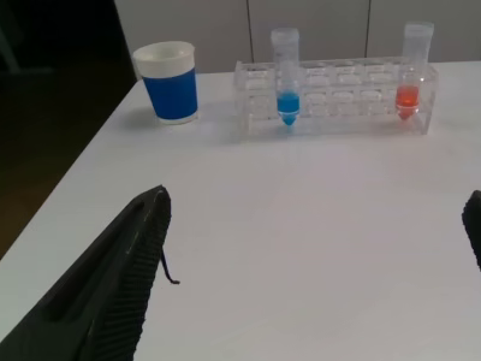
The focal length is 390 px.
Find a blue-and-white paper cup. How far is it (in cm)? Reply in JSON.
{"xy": [162, 58], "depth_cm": 52.0}
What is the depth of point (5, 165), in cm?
200.3
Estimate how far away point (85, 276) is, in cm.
8.3
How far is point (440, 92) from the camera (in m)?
0.576
